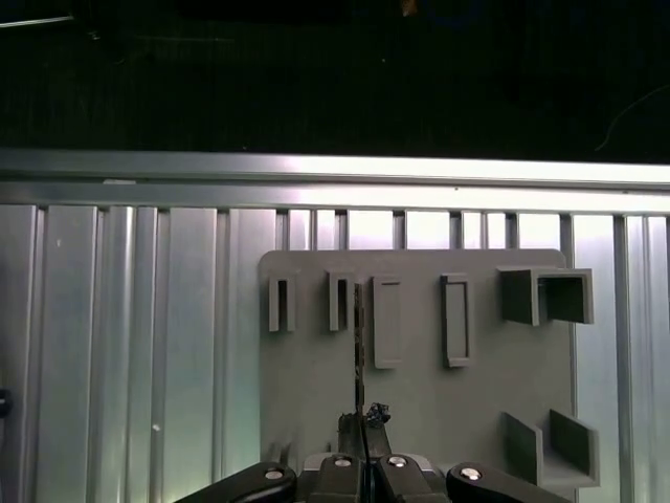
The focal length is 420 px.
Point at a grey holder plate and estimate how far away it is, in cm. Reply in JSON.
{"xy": [473, 381], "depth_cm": 27.5}
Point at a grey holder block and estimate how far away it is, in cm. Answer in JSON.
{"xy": [536, 296], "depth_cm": 24.2}
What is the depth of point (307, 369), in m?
0.27
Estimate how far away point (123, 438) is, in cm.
26.7
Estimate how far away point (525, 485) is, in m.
0.10
